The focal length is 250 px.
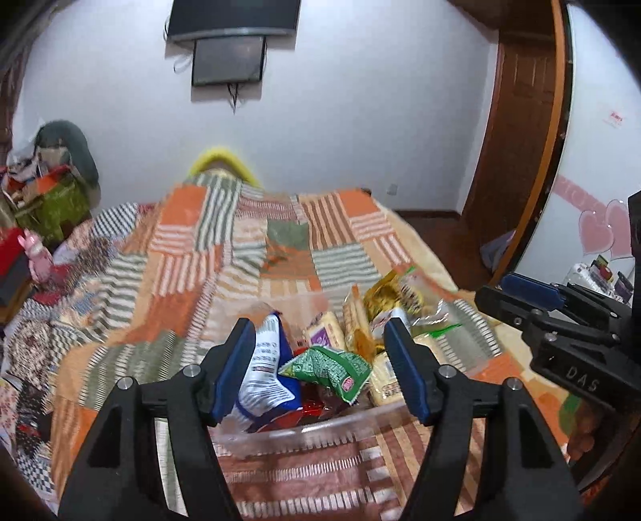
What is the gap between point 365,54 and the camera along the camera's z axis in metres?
1.112

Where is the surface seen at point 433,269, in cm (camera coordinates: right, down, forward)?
(26.4, 2.4, 53.5)

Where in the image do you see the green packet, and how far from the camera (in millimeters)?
(327, 371), 167 millimeters

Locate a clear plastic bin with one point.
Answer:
[321,435]

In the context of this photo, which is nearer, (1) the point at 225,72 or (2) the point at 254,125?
(1) the point at 225,72

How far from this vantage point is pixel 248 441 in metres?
0.136

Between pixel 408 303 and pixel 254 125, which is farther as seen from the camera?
pixel 254 125

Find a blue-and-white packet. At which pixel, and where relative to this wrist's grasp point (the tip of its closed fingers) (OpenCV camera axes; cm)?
[265, 373], offset (-4.2, 5.0, 3.6)

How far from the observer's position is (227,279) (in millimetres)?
405

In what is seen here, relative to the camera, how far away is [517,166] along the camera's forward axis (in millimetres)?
1352

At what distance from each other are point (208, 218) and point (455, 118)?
1.972 meters

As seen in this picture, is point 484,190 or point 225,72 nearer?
point 225,72

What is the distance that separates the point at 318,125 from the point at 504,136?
152.6cm

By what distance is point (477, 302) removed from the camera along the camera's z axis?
137 millimetres

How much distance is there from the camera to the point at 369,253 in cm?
55.0

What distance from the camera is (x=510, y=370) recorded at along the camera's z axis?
234 mm

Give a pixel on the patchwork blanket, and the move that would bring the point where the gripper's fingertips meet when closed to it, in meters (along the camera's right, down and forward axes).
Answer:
(248, 257), offset (-0.144, -0.040, 0.347)

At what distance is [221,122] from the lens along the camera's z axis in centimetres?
115.9

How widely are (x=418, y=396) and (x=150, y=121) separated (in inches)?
62.97

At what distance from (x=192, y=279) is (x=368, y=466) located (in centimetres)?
44.9

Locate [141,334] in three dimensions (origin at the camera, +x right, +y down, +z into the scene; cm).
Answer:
(-27.4, 11.4, 28.9)
